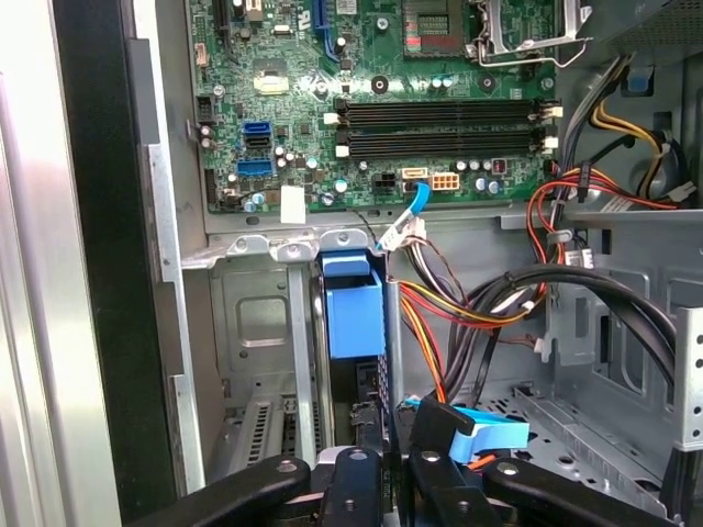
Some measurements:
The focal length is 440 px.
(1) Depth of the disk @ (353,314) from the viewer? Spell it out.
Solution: Sixteen centimetres
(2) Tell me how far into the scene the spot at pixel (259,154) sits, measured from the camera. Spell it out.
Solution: Twenty-nine centimetres
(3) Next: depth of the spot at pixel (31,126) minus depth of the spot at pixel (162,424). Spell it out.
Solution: Fourteen centimetres
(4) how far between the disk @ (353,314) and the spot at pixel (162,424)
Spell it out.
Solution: Seven centimetres
